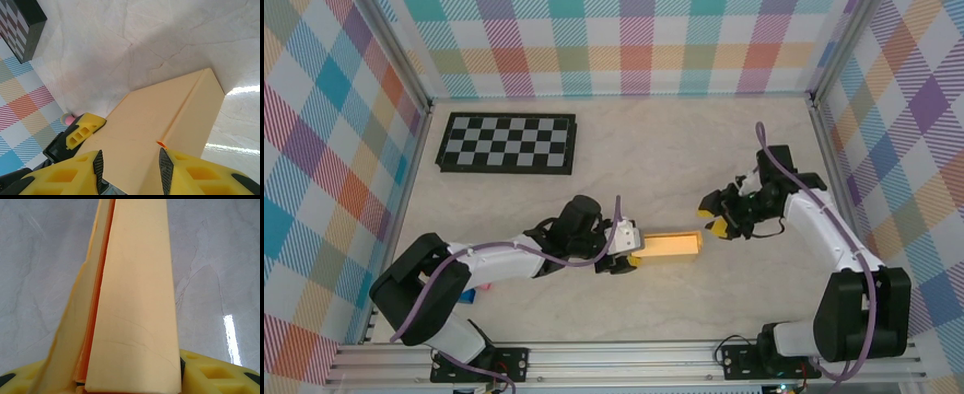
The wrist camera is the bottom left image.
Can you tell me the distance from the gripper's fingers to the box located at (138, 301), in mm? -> It measures 35 mm.
